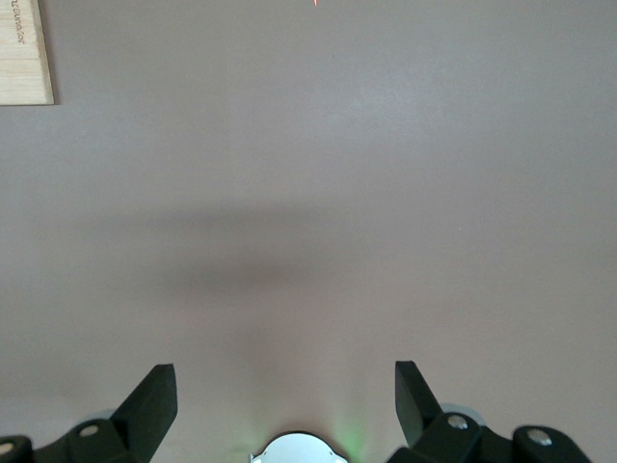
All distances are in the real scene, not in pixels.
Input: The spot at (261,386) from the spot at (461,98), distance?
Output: 0.597 m.
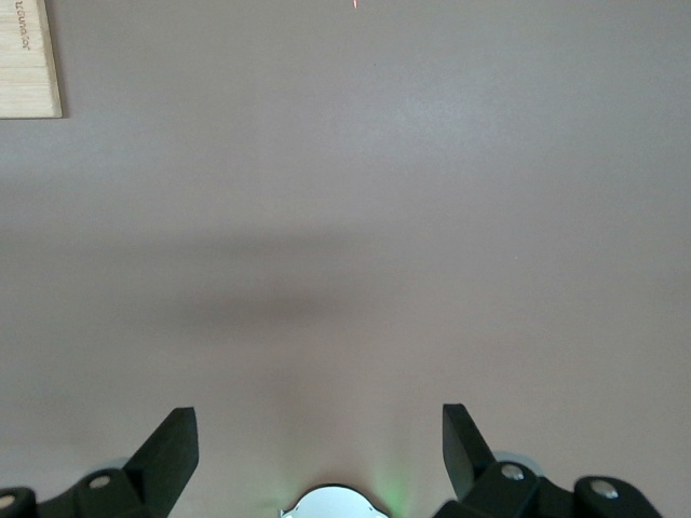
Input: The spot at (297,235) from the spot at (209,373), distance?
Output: 0.269 m.
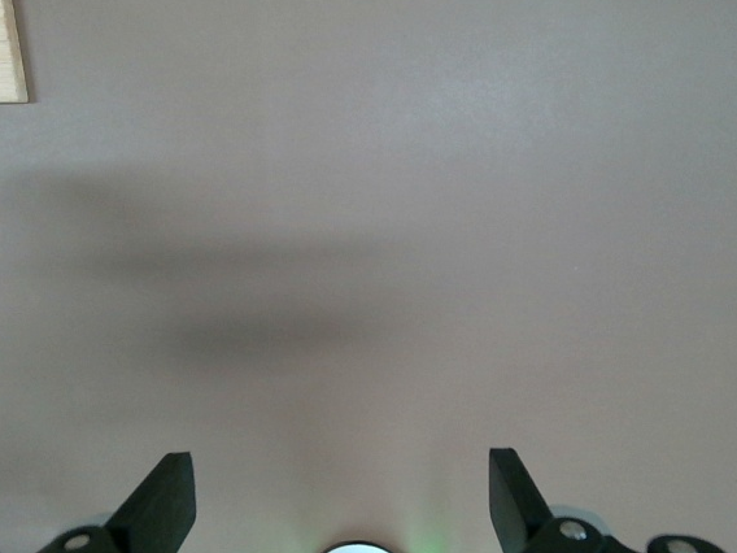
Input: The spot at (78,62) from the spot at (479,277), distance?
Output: 0.534 m.
